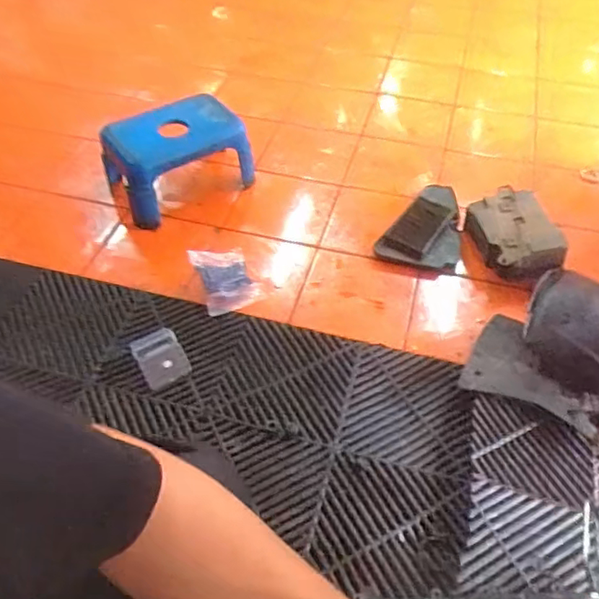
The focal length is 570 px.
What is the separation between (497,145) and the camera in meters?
1.36

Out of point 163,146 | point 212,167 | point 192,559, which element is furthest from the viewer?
point 212,167

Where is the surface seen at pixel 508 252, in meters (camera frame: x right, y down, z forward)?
(0.380, -0.086, 1.028)

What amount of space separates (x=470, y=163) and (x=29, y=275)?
962 millimetres

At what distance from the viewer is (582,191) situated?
3.978ft

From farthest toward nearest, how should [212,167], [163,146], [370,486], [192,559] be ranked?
1. [212,167]
2. [163,146]
3. [370,486]
4. [192,559]

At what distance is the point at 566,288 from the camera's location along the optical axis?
0.96 m

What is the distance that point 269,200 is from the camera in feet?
3.96

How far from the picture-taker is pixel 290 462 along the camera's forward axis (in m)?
0.81

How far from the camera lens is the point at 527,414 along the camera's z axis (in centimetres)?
85.2

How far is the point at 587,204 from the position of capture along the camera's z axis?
1.19 meters

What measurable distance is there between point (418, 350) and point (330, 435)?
22.3 centimetres

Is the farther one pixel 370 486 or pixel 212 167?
pixel 212 167

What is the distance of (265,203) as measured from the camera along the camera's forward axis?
1.20m

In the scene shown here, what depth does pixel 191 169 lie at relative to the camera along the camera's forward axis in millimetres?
1275

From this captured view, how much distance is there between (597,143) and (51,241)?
4.270 feet

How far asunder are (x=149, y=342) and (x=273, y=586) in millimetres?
643

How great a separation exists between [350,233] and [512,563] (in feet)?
2.10

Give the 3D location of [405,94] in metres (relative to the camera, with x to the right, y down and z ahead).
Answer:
(0.272, -0.524, 1.443)

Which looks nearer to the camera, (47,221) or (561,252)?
(561,252)

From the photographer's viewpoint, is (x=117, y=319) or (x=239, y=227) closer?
(x=117, y=319)

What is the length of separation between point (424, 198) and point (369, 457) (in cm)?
58.7

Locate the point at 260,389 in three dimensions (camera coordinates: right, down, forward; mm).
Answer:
(-62, 143, 897)
